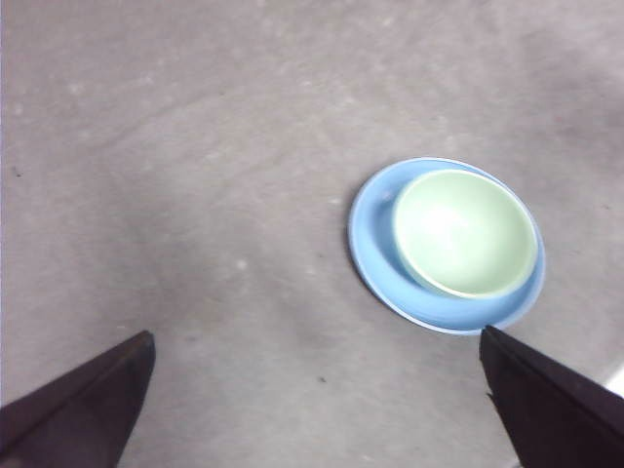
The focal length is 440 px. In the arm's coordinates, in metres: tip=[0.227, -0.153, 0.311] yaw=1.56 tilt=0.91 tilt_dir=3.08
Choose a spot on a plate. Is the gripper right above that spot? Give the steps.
Plate: at (372, 235)
Going straight down, the gripper lands at: (296, 452)
Error right in the image ≈ 0.075 m
Error up in the image ≈ 0.205 m
Image right, in the arm's axes = (cos(yaw), sin(yaw)) = (cos(1.56), sin(1.56)) = (0.011, 1.000)
Image up, in the arm's axes = (-sin(yaw), cos(yaw)) = (-1.000, 0.011)
Move = error right × image right + error up × image up = 0.075 × (0.011, 1.000) + 0.205 × (-1.000, 0.011) = (-0.204, 0.077) m
Target = tip + move = (0.227, -0.153) + (-0.204, 0.077) = (0.023, -0.076) m
Distance to move = √((-0.204)² + 0.077²) = 0.218 m
Lined up (within 0.02 m)? 0.218 ≥ 0.02, so no
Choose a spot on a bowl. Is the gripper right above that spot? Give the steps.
Bowl: at (465, 232)
Going straight down, the gripper lands at: (296, 452)
Error right in the image ≈ 0.180 m
Error up in the image ≈ 0.217 m
Image right, in the arm's axes = (cos(yaw), sin(yaw)) = (cos(1.56), sin(1.56)) = (0.011, 1.000)
Image up, in the arm's axes = (-sin(yaw), cos(yaw)) = (-1.000, 0.011)
Move = error right × image right + error up × image up = 0.180 × (0.011, 1.000) + 0.217 × (-1.000, 0.011) = (-0.215, 0.182) m
Target = tip + move = (0.227, -0.153) + (-0.215, 0.182) = (0.012, 0.029) m
Distance to move = √((-0.215)² + 0.182²) = 0.282 m
Lined up (within 0.02 m)? 0.282 ≥ 0.02, so no
